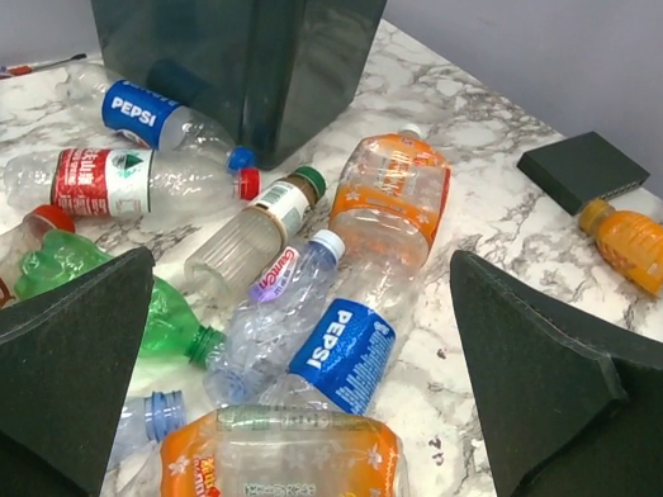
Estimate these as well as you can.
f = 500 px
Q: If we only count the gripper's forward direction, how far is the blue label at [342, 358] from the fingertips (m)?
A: Around 0.064 m
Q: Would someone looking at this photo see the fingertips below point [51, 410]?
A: No
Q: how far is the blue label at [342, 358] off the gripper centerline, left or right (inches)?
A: Right by 0.8 in
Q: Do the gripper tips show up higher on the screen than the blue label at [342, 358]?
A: Yes
